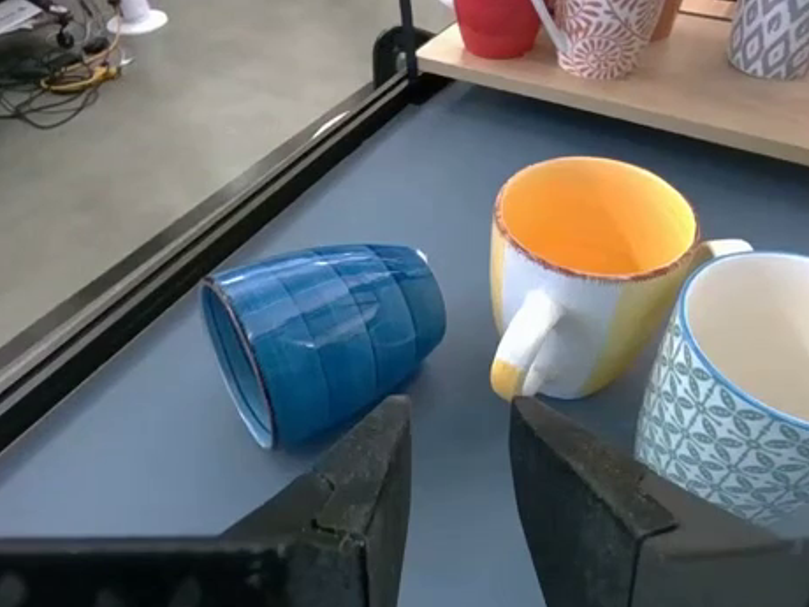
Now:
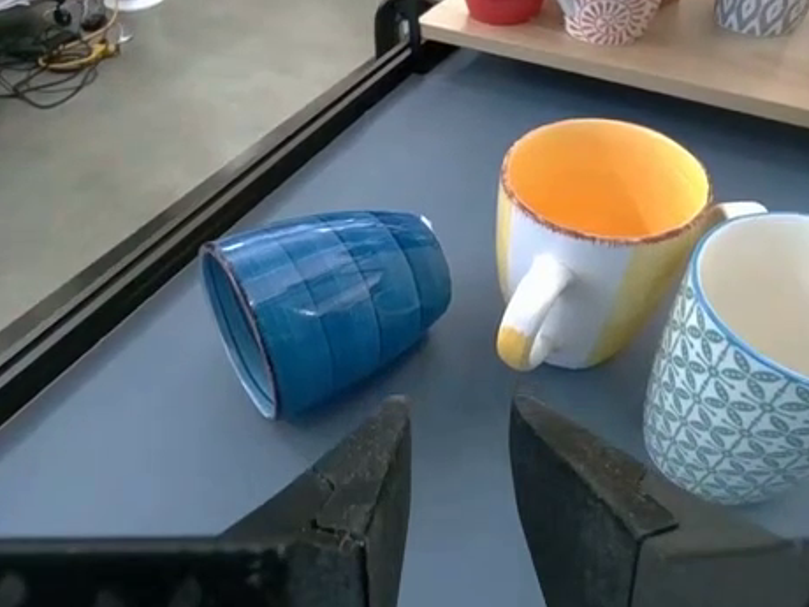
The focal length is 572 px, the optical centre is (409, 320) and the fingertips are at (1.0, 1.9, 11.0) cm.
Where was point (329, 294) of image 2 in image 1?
[326, 327]
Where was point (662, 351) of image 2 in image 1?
[651, 385]
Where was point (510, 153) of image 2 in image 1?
[504, 191]
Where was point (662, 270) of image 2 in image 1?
[651, 307]
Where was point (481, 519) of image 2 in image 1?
[479, 531]
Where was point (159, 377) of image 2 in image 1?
[157, 406]
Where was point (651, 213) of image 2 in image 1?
[641, 251]
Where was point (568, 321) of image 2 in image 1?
[561, 354]
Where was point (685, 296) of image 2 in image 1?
[672, 333]
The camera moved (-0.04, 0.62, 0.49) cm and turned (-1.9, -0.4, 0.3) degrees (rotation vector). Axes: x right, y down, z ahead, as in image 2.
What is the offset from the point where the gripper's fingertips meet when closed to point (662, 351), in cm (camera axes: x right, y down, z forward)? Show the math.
In image 1: (651, 385)
Lens distortion: small
With the camera's turn undone = (651, 385) rotated by (1.9, 0.4, -0.3) degrees = (655, 365)
Shift in y = 365 − 351 = 14 px
Pixels from centre = 365 − 320 = 45 px
Depth = (focal length × move down − pixels from centre × move ahead) ÷ shift = (572 × 0.62 − 45 × 0.49) ÷ 14 = (354.64 − 22.05) ÷ 14 = 332.59 ÷ 14 = 23.8 cm
Right of the camera = (x − centre x) × depth ÷ focal length = (662 − 409) × 23.8 ÷ 572 = 10.5 cm
Down from the camera = (y − centre y) × depth ÷ focal length = (351 − 320) × 23.8 ÷ 572 = 1.3 cm
Offset = (right, down, depth) − fingertips = (10.5, 1.3, 23.8) − (1.0, 1.9, 11.0) = (9.5, -0.6, 12.8) cm
If I closed now, would that point be between the fingertips? no
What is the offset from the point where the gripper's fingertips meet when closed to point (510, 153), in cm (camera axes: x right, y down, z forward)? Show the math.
In image 1: (504, 191)
Lens distortion: small
With the camera's turn undone = (504, 191) rotated by (1.9, 0.4, -0.3) degrees = (508, 170)
Shift in y = 170 − 153 = 17 px
Pixels from centre = 170 − 320 = -150 px
Depth = (focal length × move down − pixels from centre × move ahead) ÷ shift = (572 × 0.62 − (-150) × 0.49) ÷ 17 = (354.64 − (-73.5)) ÷ 17 = 428.14 ÷ 17 = 25.2 cm
Right of the camera = (x − centre x) × depth ÷ focal length = (510 − 409) × 25.2 ÷ 572 = 4.4 cm
Down from the camera = (y − centre y) × depth ÷ focal length = (153 − 320) × 25.2 ÷ 572 = -7.4 cm
Offset = (right, down, depth) − fingertips = (4.4, -7.4, 25.2) − (1.0, 1.9, 11.0) = (3.4, -9.3, 14.2) cm
If I closed now, would that point be between the fingertips? no
